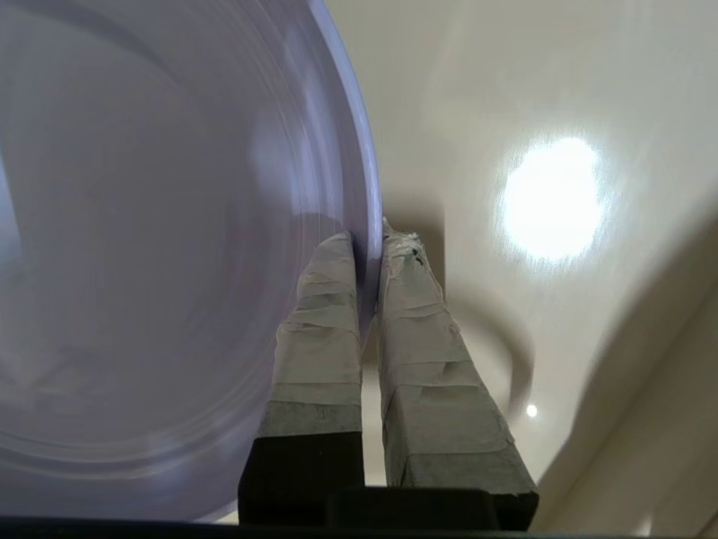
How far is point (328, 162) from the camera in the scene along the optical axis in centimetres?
14.4

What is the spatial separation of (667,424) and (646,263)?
0.04 m

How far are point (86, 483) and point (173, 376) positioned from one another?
0.158 ft

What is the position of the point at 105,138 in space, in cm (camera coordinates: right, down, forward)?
(-9.4, -4.9, 17.3)

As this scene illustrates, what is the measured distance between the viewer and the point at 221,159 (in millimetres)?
168

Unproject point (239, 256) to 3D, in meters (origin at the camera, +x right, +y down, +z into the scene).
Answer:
(-0.045, -0.005, 0.179)

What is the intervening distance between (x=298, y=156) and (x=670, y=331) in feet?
0.39

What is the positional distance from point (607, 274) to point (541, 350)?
28 millimetres

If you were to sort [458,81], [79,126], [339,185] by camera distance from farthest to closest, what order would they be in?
[79,126] → [339,185] → [458,81]

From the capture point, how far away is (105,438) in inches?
7.10

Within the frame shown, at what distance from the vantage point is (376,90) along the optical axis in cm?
12.0

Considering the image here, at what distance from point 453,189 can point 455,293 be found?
2.9cm

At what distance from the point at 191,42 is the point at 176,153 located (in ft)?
0.13

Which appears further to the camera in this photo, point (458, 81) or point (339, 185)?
point (339, 185)

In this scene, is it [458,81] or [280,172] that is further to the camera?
[280,172]

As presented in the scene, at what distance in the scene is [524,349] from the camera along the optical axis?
14.4 cm

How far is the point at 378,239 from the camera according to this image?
127 millimetres

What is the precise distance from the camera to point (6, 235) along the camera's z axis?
184 millimetres

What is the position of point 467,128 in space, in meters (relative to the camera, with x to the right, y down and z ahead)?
(0.027, -0.035, 0.123)

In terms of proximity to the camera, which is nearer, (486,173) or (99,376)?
(486,173)

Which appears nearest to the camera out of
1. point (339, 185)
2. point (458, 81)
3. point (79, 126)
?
point (458, 81)

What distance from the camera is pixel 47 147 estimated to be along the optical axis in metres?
0.18

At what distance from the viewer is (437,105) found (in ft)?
0.40
